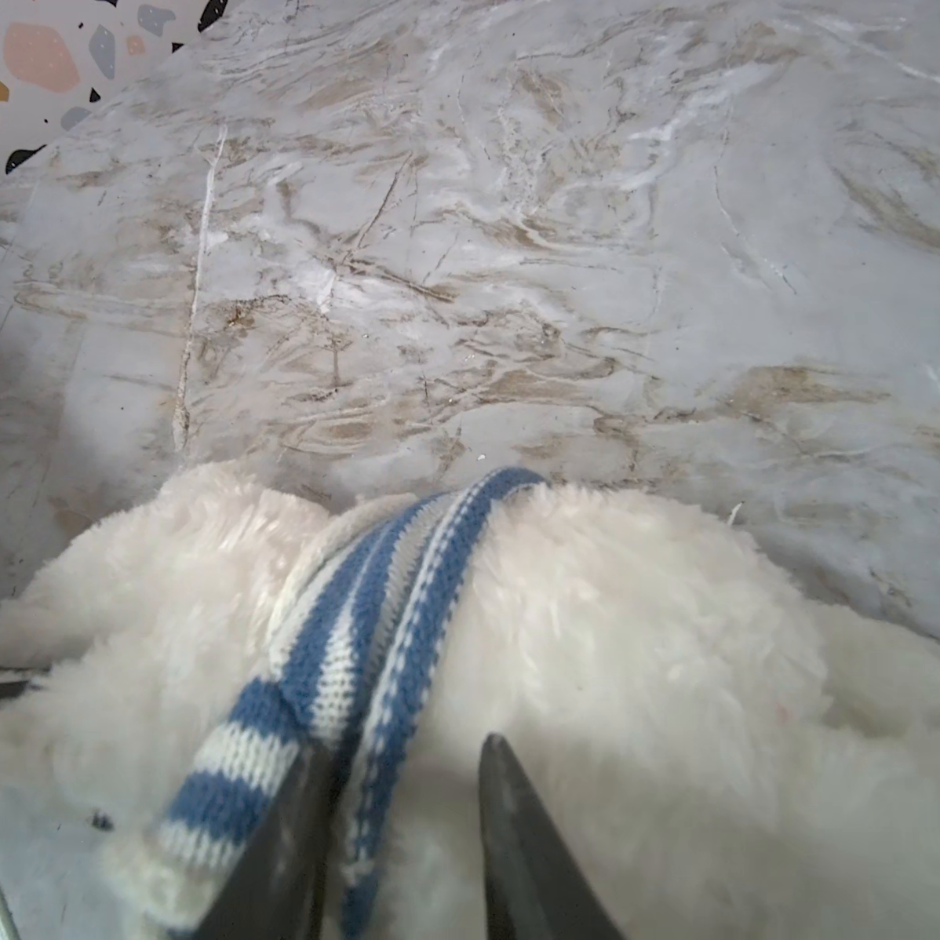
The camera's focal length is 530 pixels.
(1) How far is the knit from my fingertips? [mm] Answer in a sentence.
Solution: It measures 17 mm.
